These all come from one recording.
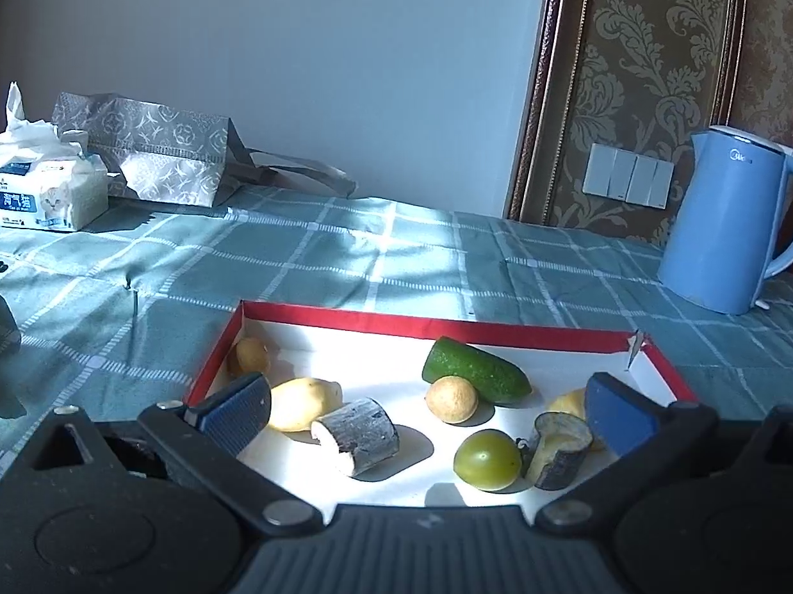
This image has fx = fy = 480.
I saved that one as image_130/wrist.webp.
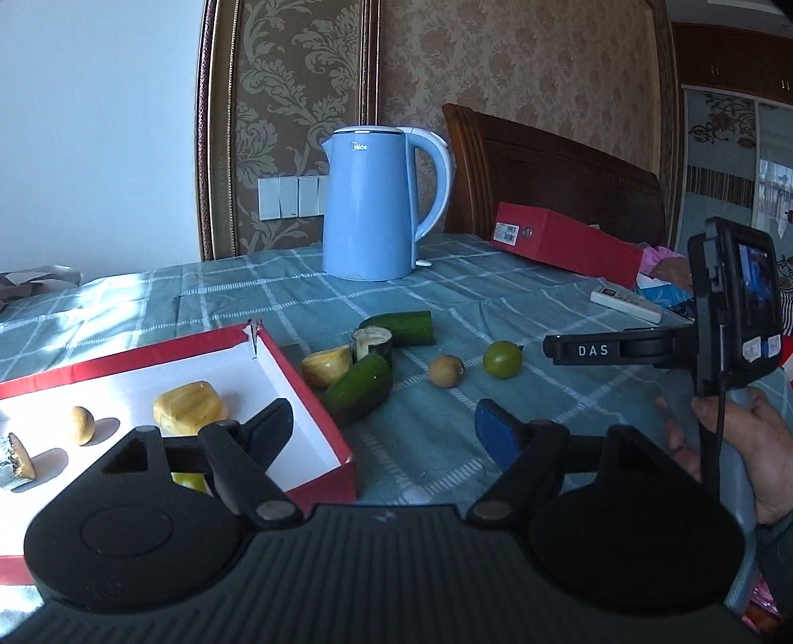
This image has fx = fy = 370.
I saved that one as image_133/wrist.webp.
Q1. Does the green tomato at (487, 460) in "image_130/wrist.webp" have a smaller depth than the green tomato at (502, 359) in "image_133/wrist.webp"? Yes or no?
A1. yes

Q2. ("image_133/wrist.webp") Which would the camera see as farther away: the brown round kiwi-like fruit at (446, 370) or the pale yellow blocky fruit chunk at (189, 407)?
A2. the brown round kiwi-like fruit

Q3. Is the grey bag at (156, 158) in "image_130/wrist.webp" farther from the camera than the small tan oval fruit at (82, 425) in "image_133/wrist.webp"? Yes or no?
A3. yes

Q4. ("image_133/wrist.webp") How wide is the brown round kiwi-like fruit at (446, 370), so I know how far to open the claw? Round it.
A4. 3 cm

